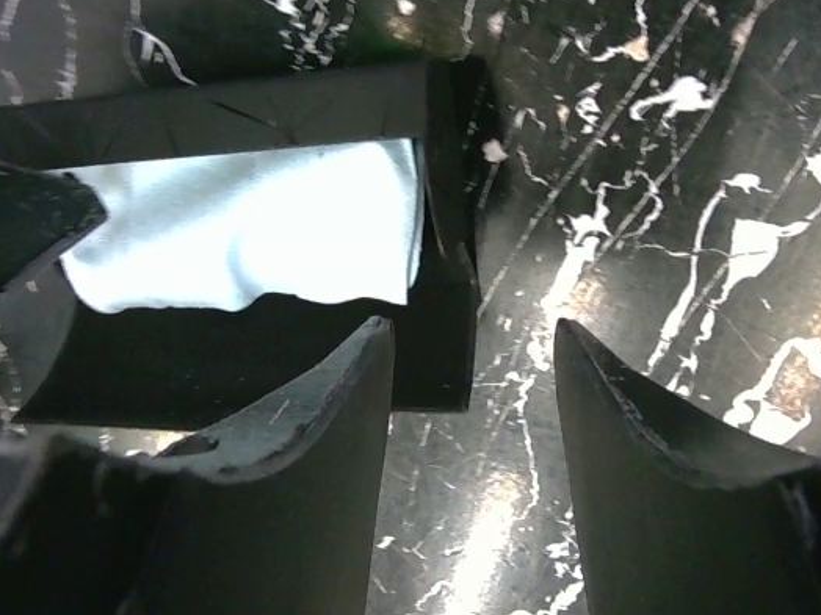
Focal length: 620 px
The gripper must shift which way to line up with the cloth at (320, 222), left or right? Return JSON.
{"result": "left"}
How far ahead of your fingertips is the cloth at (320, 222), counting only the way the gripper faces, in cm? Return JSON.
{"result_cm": 4.4}
